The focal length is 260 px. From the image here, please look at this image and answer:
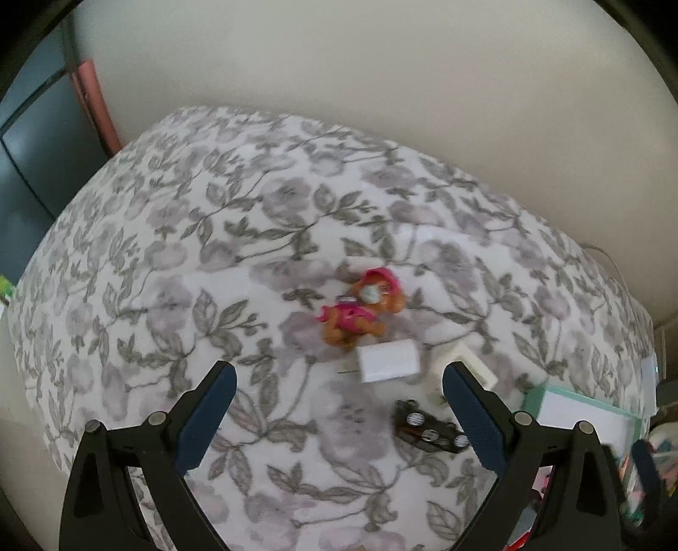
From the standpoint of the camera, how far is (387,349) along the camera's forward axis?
181 millimetres

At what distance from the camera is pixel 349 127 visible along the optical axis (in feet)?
1.287

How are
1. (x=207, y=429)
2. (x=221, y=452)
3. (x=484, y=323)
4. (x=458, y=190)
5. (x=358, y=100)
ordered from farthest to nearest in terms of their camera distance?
(x=358, y=100) → (x=458, y=190) → (x=484, y=323) → (x=221, y=452) → (x=207, y=429)

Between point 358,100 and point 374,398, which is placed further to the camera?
point 358,100

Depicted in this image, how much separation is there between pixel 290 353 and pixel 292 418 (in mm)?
56

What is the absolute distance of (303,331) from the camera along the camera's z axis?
22.7 cm

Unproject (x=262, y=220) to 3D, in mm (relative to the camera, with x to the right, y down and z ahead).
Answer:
(-86, -81, 283)

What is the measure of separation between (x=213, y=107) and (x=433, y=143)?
0.495 metres

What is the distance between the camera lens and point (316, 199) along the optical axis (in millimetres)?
298

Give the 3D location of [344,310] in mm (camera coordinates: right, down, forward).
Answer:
(6, 15, 214)

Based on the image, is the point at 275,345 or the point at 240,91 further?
the point at 240,91

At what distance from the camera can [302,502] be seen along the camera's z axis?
16.0 centimetres

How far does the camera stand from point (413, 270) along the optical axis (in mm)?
245

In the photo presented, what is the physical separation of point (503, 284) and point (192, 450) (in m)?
0.309

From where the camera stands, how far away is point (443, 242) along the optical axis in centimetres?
27.0

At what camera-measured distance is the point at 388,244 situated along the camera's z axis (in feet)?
0.883

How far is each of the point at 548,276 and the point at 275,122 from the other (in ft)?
1.644
